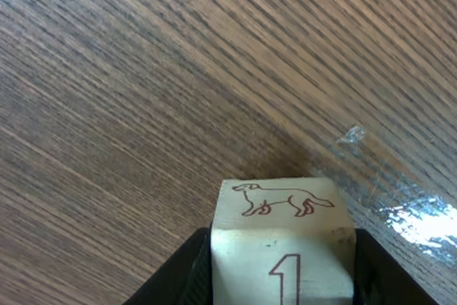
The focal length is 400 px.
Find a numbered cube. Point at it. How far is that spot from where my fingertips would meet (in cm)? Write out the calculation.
Where the fingertips would meet: at (282, 247), depth ≈ 9.5 cm
Numbered cube: at (282, 232), depth ≈ 8.3 cm
Forward = object depth - fingertip depth = 8.3 - 9.5 = -1.2 cm
Right of the fingertips ≈ 0.0 cm
Down from the fingertips ≈ -0.7 cm
Distance = √(forward² + right² + down²) = √((-1.2)² + 0.0² + (-0.7)²) = 1.4 cm
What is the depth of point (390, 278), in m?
0.068
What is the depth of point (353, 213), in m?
0.122
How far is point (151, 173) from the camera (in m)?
0.112
